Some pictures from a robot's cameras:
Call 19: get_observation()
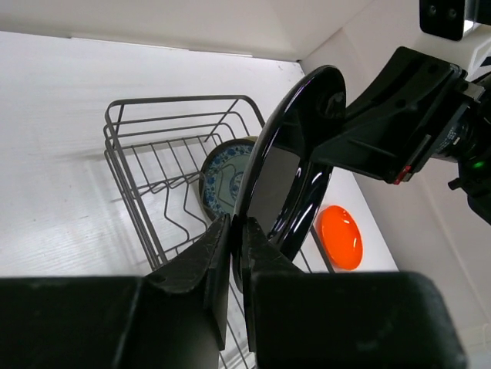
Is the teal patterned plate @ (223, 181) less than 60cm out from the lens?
yes
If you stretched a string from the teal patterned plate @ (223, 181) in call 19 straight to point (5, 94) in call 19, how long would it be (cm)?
30.4
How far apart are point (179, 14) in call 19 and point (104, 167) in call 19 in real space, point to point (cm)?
30.7
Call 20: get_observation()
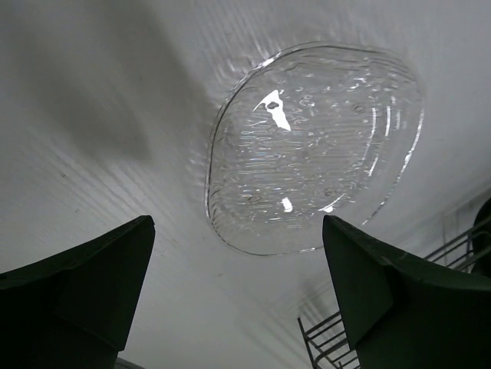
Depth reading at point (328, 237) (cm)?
13.7
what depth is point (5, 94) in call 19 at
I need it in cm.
37.7
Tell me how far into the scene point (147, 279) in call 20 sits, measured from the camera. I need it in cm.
21.7
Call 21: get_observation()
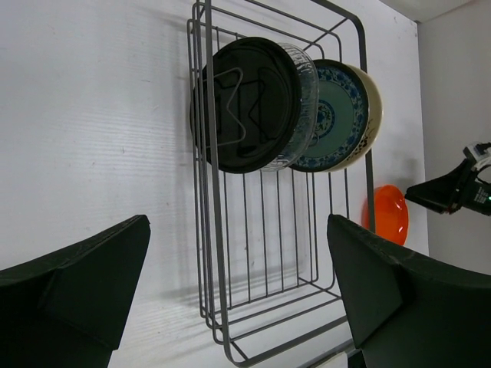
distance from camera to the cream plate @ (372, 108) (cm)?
37.3
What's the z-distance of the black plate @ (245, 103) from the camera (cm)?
33.0
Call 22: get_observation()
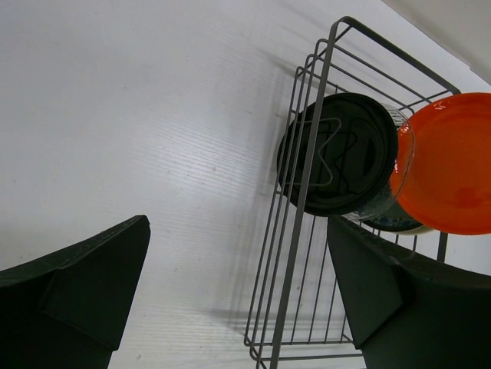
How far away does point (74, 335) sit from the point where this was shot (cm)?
8.8
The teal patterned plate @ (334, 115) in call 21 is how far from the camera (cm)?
39.9
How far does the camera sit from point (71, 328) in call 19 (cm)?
3.0
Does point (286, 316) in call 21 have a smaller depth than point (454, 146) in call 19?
no
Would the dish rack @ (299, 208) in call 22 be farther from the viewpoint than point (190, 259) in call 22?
no
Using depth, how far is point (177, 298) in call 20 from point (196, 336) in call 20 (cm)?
6.3
